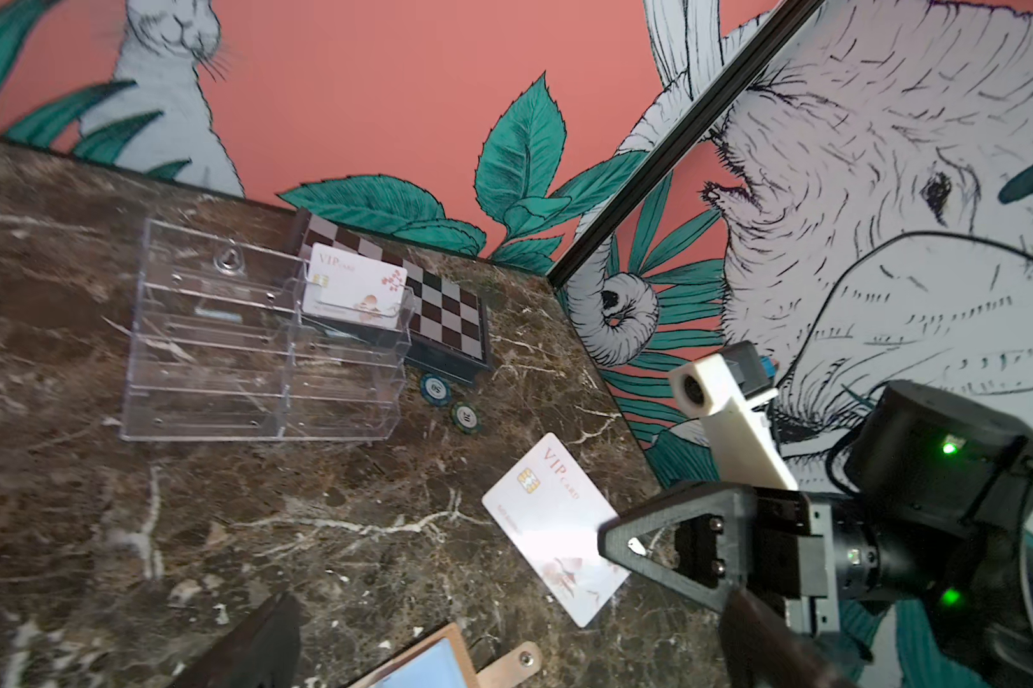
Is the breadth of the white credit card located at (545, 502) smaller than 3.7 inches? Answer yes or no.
Yes.
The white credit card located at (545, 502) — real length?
3.4 inches.
